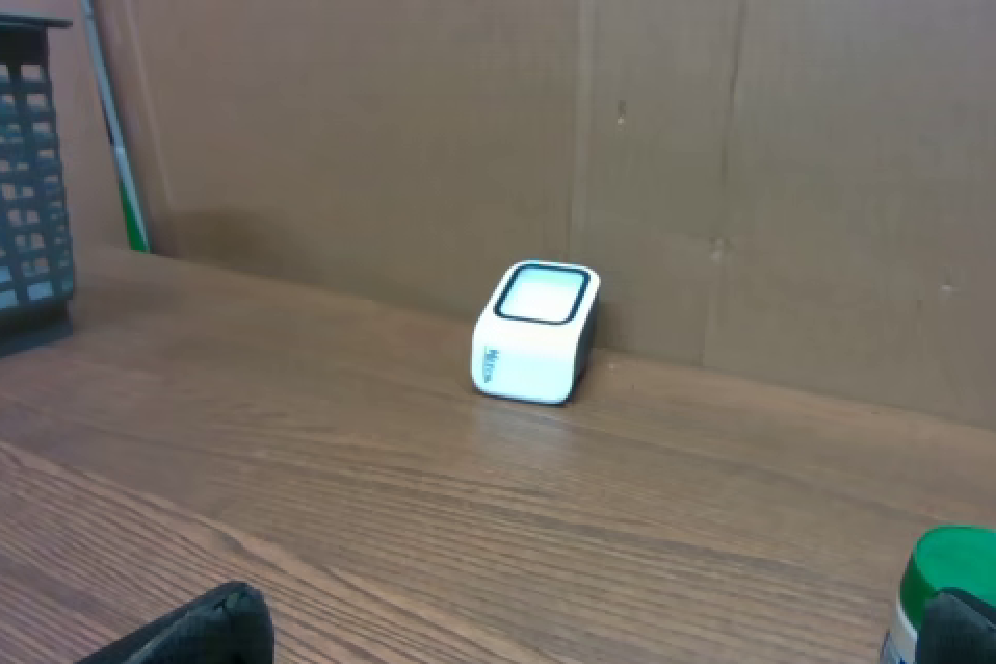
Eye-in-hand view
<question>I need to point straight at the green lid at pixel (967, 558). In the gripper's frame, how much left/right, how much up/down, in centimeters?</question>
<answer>Right: 15.2 centimetres, then down: 11.5 centimetres.</answer>
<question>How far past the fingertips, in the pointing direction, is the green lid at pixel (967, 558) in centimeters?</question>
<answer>15.1 centimetres.</answer>
